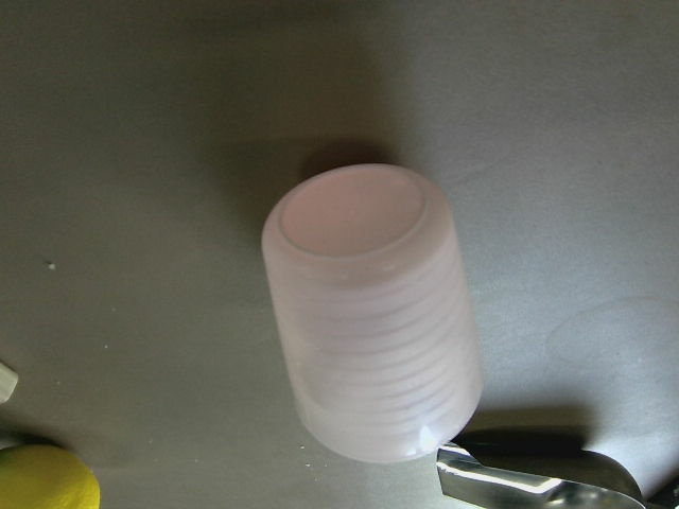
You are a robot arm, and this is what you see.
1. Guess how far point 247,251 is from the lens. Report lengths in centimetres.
20.0 centimetres, roughly.
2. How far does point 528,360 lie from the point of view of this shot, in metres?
0.271 metres or so.
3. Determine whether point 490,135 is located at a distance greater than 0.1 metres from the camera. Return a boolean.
True
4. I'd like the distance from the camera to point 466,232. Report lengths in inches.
Around 7.6 inches.
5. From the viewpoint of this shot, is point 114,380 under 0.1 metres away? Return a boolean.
False
